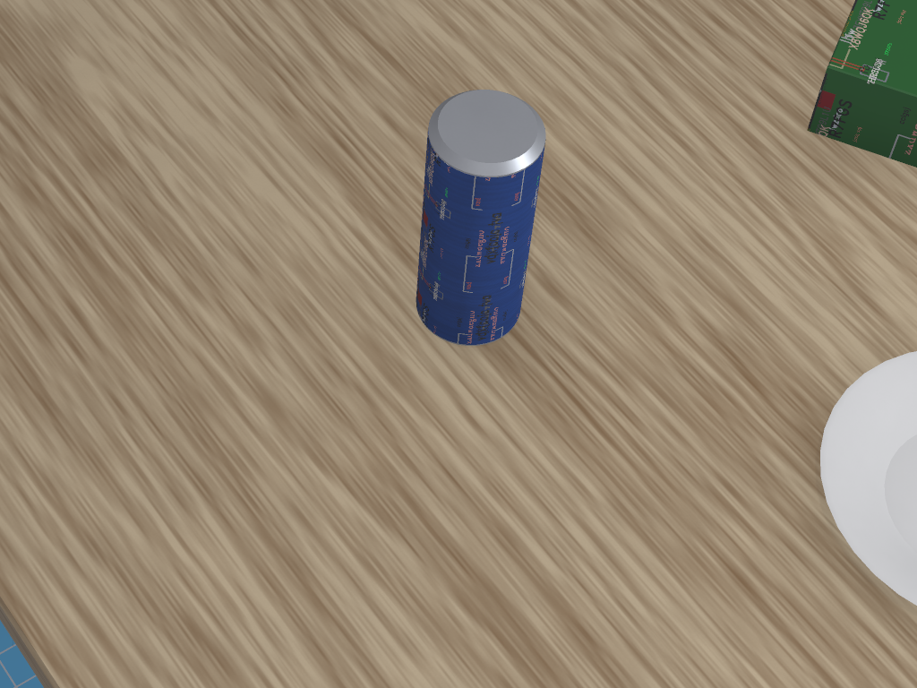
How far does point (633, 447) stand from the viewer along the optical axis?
0.854m

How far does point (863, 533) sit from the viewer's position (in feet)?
2.672

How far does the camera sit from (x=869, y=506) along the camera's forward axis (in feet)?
2.727

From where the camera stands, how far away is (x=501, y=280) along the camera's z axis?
2.762 ft

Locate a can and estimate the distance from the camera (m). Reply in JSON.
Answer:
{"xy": [477, 214], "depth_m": 0.799}

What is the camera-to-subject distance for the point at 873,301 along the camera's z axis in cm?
91.7

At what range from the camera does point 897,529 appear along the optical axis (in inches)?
32.70

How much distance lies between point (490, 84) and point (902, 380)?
287 millimetres

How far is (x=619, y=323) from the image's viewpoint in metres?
0.898

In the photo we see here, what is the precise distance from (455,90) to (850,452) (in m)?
0.308

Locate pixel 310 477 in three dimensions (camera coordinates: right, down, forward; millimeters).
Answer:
(-70, 63, 832)

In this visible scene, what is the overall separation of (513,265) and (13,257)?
0.260 metres

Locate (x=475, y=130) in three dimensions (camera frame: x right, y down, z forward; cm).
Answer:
(0.7, -9.5, 78.8)

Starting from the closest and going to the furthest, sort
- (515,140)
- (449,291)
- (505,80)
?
(515,140) < (449,291) < (505,80)

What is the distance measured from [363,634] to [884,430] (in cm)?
27.4

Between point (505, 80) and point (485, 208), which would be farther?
point (505, 80)

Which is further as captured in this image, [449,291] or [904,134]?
[904,134]

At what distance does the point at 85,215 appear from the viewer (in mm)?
918
